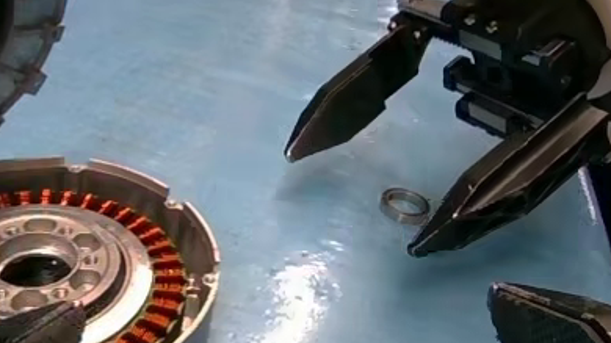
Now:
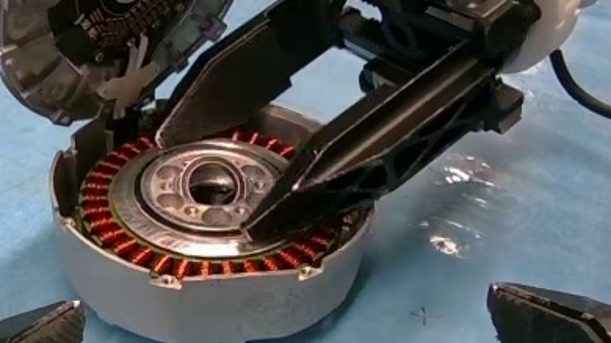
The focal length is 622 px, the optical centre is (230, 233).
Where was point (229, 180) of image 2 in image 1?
[61, 252]
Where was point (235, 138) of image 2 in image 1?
[65, 203]
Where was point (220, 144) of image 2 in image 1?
[46, 211]
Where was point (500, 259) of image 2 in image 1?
[358, 309]
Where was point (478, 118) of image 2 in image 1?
moved
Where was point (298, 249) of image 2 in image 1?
[134, 338]
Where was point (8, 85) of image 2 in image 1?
out of view
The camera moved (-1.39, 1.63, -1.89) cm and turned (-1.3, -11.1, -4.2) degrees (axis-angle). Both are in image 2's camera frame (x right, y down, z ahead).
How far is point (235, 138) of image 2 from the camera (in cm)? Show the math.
Same point in image 1: (65, 203)
Lens distortion: small
With the camera's turn undone = (65, 203) rotated by (1.3, 11.1, 4.2) degrees = (192, 183)
Parallax in y = 183 − 138 = 45 px
Pixels from centre = 183 − 233 = -50 px
Depth = (focal length × move down − pixels from centre × move ahead) / parallax = (622 × 1.63 − (-50) × (-1.89)) / 45 = (1013.86 − 94.5) / 45 = 919.36 / 45 = 20.4 cm
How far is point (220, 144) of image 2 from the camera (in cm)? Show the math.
Same point in image 1: (46, 211)
Lens distortion: small
With the camera's turn undone = (46, 211) rotated by (1.3, 11.1, 4.2) degrees = (174, 189)
Parallax in x = 174 − 220 = -46 px
Pixels from centre = 174 − 230 = -56 px
Depth = (focal length × move right − pixels from centre × move ahead) / parallax = (622 × (-1.39) − (-56) × (-1.89)) / (-46) = (-864.58 − 105.84) / (-46) = -970.42 / (-46) = 21.1 cm
